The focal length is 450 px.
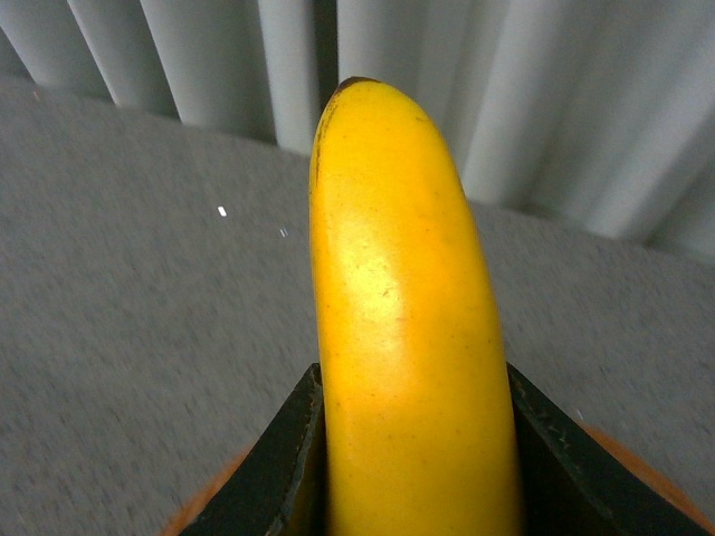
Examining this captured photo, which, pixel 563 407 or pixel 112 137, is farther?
pixel 112 137

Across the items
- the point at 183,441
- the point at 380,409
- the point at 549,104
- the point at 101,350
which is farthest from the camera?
the point at 549,104

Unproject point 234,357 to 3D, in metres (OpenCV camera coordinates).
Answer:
(-0.080, 0.055, 0.288)

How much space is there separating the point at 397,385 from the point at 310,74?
34.0 cm

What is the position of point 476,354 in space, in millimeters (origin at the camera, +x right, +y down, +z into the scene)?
(20, 14, 74)

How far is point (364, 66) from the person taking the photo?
0.334 meters

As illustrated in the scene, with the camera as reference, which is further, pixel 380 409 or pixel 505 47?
pixel 505 47

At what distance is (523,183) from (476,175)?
0.136ft

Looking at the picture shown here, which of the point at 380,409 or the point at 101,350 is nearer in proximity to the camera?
the point at 380,409

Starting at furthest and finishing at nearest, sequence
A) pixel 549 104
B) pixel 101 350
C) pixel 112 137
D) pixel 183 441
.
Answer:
pixel 112 137, pixel 549 104, pixel 101 350, pixel 183 441

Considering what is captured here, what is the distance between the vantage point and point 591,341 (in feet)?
0.976

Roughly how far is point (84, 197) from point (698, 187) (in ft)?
1.650

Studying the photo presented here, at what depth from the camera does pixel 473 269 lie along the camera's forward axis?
0.080m

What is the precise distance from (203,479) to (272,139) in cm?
33.4

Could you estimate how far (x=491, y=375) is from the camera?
75 mm

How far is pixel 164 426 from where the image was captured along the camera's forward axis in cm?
25.9

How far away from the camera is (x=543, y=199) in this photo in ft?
1.297

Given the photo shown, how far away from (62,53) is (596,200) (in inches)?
21.22

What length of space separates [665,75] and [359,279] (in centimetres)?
32.1

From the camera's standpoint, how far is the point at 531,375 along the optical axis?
27.9cm

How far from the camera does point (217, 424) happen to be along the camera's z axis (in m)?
0.260

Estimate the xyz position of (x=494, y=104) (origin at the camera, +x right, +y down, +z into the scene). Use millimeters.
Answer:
(101, -125, 328)

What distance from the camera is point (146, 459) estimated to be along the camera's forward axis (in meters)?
0.248
